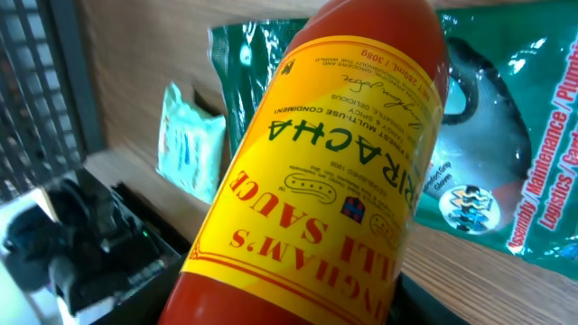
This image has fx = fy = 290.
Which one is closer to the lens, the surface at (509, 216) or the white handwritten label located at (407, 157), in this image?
This photo doesn't show any white handwritten label.

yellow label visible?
Yes

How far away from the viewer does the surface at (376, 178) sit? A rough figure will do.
Its depth is about 68 mm.

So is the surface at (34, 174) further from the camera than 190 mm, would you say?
Yes

